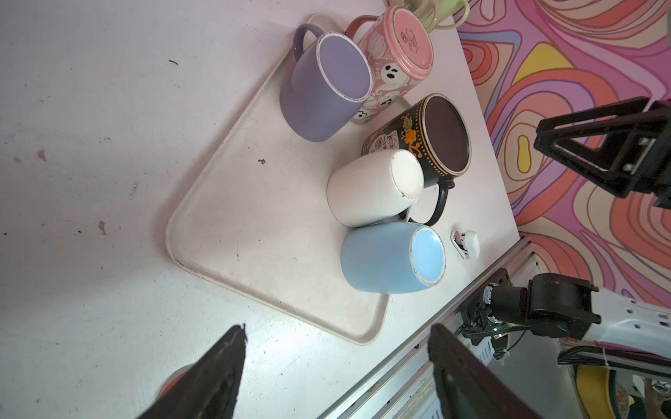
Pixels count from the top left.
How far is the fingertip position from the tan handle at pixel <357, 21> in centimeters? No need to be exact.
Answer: It measures 39 cm.
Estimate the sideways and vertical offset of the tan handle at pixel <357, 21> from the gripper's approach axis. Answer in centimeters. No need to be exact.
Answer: The in-plane displacement from the gripper axis to the tan handle at pixel <357, 21> amounts to 3 cm right and 16 cm up.
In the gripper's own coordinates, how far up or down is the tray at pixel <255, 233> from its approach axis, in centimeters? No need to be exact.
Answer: In the gripper's frame, the vertical correction needed to align with the tray at pixel <255, 233> is 5 cm down.
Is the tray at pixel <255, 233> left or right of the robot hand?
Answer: Looks like left.
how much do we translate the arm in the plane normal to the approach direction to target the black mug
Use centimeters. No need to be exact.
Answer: 11 cm right and 4 cm up, then it's aligned.
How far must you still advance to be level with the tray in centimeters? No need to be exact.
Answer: Estimated 15 cm.
